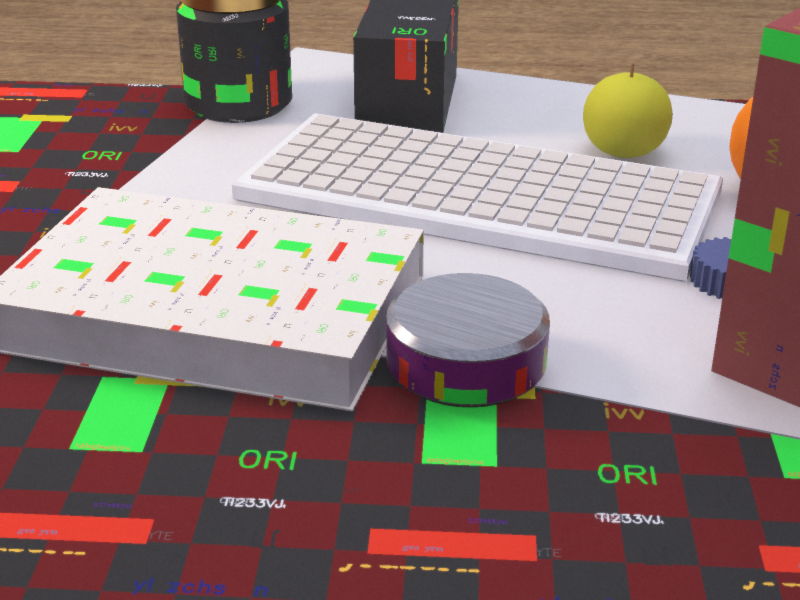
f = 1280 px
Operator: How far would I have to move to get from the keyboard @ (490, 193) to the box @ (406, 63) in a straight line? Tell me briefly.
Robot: The keyboard @ (490, 193) and the box @ (406, 63) are 14.9cm apart.
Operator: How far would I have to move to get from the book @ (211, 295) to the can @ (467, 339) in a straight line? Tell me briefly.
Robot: The book @ (211, 295) and the can @ (467, 339) are 14.2cm apart.
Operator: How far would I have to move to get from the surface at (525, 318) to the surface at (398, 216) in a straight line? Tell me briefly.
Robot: The surface at (525, 318) and the surface at (398, 216) are 17.7cm apart.
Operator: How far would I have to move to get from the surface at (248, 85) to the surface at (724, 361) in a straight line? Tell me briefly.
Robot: The surface at (248, 85) and the surface at (724, 361) are 43.9cm apart.
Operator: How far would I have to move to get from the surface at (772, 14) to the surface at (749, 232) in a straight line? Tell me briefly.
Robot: The surface at (772, 14) and the surface at (749, 232) are 275.8cm apart.
